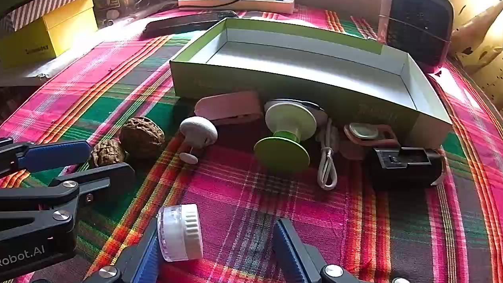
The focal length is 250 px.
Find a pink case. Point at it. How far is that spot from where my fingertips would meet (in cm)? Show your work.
Where the fingertips would meet: at (219, 230), depth ≈ 12.9 cm
Pink case: at (229, 108), depth ≈ 16.8 cm
Forward = object depth - fingertip depth = 16.8 - 12.9 = 3.9 cm
Right of the fingertips ≈ 0.7 cm
Down from the fingertips ≈ -7.4 cm
Distance = sqrt(forward^2 + right^2 + down^2) = sqrt(3.9^2 + 0.7^2 + (-7.4)^2) = 8.4 cm
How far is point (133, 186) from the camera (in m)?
0.15
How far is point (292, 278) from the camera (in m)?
0.08
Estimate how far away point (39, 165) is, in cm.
13.6
